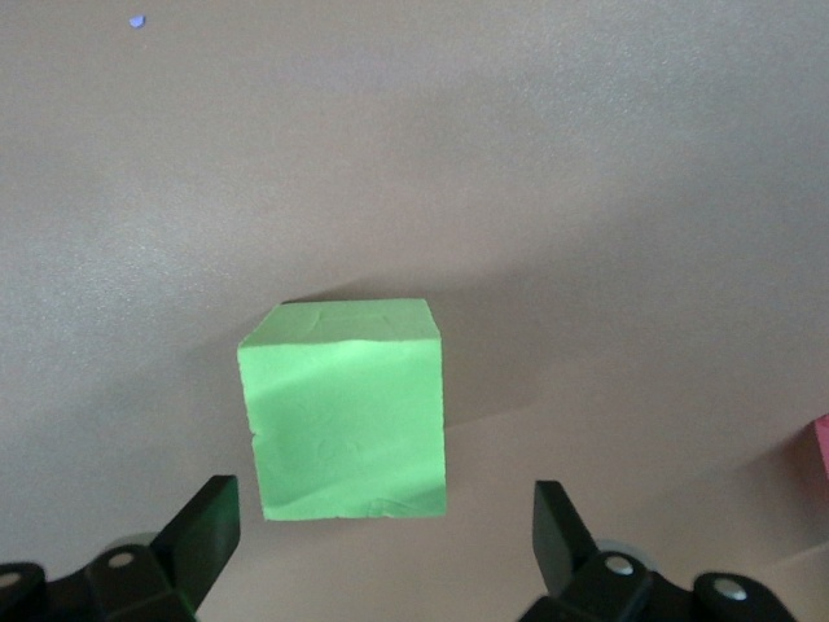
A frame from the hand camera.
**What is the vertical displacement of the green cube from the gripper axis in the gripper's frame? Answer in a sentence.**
Go 4.4 cm up.

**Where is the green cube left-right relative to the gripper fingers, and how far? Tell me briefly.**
From here, 1.2 cm left.

